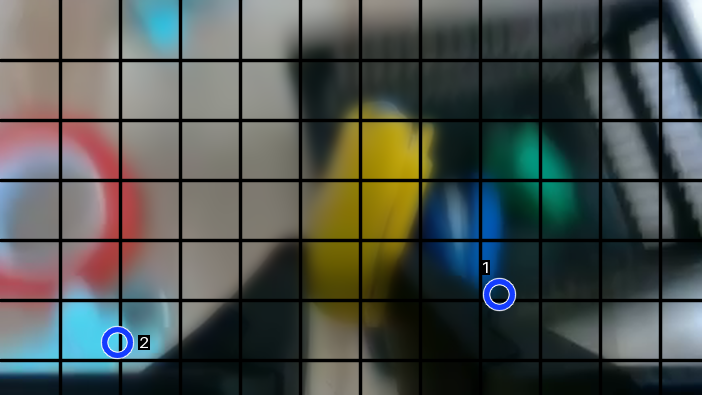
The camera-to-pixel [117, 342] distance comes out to 15.0 cm.
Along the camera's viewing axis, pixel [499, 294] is 21.8 cm out.
